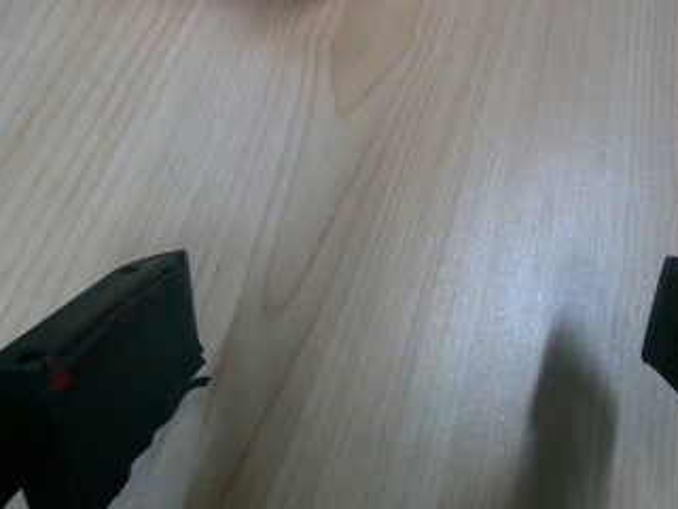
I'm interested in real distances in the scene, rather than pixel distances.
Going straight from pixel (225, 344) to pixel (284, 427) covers 2.3 cm.
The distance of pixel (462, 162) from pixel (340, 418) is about 7.3 cm.
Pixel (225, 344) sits 10.7 cm from the camera.
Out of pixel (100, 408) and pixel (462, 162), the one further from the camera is pixel (462, 162).
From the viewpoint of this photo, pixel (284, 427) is 10.1 cm away.
